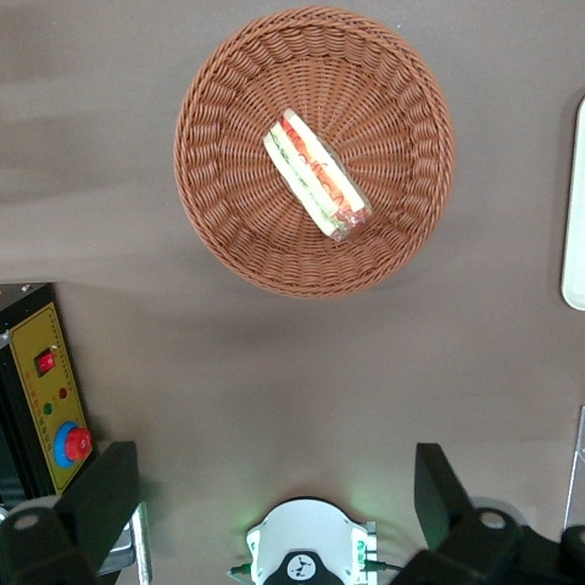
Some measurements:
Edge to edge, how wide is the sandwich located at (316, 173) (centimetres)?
4.9 centimetres
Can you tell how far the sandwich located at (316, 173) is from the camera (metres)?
0.458 metres
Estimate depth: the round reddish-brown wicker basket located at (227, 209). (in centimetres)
55.0 centimetres
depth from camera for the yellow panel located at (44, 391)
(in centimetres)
57.3 centimetres
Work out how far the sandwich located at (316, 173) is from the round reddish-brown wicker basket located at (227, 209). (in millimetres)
140 millimetres
